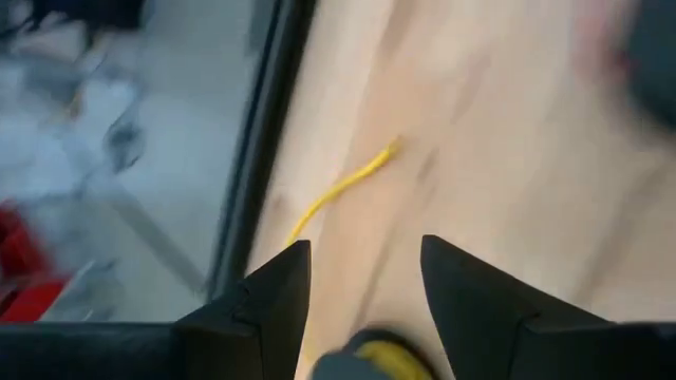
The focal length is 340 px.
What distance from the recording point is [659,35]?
0.095m

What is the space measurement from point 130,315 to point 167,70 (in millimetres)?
1587

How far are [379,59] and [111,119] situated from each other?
2.607m

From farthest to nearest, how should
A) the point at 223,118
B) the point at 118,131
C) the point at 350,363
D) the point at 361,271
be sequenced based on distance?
the point at 118,131, the point at 223,118, the point at 361,271, the point at 350,363

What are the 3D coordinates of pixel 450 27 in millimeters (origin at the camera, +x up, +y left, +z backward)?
(77, -51, -158)

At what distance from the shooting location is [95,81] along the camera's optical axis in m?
2.228

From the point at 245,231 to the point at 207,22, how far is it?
1.610 m

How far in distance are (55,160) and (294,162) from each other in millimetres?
3706

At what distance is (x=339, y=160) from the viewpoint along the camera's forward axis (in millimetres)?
200

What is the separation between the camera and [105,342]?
1.32 inches

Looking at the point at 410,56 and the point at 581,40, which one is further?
the point at 410,56

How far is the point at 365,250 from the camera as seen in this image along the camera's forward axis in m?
0.193

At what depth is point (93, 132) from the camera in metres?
2.444

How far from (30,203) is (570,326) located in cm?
374.6

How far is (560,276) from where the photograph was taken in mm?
137

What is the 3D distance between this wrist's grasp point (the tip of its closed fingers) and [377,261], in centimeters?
8.2

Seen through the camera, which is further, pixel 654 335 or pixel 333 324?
pixel 333 324

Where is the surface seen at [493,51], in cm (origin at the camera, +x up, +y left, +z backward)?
(6.2, -6.6, -14.7)

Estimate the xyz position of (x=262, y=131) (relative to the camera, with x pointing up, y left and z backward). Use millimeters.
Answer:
(39, 49, -216)

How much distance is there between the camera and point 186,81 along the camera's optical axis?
66.06 inches

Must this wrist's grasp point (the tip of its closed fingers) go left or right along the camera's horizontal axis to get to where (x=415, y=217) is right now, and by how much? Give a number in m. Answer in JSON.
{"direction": "right", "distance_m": 0.028}

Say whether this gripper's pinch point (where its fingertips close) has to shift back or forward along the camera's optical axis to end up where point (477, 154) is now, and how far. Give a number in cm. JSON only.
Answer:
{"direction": "forward", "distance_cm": 4.4}

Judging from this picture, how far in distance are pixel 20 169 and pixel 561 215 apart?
459.2cm

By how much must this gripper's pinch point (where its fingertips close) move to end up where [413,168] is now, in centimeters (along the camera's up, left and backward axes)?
(3.2, -2.7, -6.3)

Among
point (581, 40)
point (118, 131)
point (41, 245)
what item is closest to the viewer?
point (581, 40)

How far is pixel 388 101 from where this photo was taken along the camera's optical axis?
0.179 metres
